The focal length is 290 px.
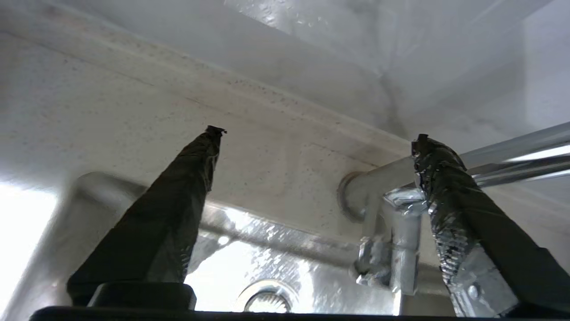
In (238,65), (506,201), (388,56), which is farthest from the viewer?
(506,201)

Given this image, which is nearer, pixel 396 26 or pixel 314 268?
pixel 396 26

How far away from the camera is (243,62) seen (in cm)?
23.5

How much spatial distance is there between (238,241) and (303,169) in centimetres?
9.3

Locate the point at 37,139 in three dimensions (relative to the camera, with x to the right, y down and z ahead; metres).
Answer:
(-0.194, -0.020, 0.224)

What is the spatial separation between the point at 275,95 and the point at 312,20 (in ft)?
0.288

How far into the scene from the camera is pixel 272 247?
27.0 cm

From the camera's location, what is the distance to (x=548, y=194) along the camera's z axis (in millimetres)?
309

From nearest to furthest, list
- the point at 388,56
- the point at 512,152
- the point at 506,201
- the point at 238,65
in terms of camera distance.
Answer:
the point at 512,152
the point at 388,56
the point at 238,65
the point at 506,201

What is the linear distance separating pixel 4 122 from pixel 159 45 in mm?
130

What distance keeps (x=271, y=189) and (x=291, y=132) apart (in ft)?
0.197

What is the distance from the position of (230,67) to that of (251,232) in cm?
14.7

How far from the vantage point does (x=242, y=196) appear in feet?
0.879

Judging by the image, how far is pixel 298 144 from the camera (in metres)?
0.294

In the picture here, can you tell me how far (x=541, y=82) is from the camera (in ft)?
0.613

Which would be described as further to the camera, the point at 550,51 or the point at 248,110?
the point at 248,110

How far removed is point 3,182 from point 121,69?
122 mm

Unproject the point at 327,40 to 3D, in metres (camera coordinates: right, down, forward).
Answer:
(0.028, -0.084, 0.196)

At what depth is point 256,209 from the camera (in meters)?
0.270

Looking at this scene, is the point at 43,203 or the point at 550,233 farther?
the point at 550,233

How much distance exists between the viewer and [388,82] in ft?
0.724

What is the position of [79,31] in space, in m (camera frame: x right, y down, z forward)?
(-0.165, -0.106, 0.228)

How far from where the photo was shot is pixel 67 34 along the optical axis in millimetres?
230
